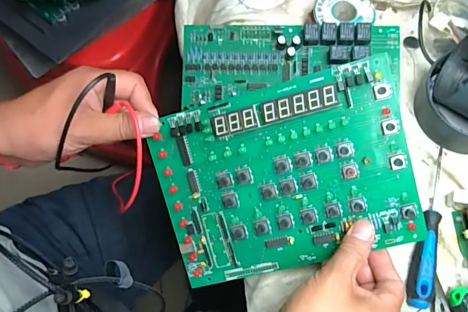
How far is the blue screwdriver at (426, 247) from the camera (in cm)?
37.5
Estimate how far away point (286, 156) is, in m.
0.33
